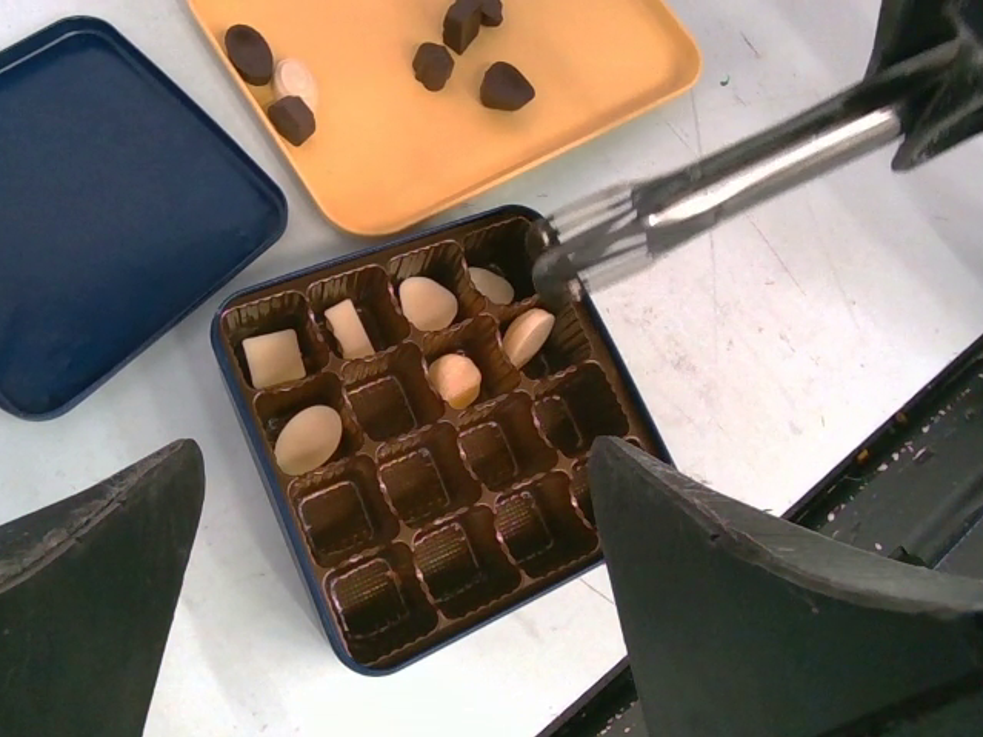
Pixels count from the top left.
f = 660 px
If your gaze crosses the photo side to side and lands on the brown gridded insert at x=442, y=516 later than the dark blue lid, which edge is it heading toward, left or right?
right

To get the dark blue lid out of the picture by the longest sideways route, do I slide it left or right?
right

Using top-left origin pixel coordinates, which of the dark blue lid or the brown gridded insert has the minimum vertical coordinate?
the dark blue lid

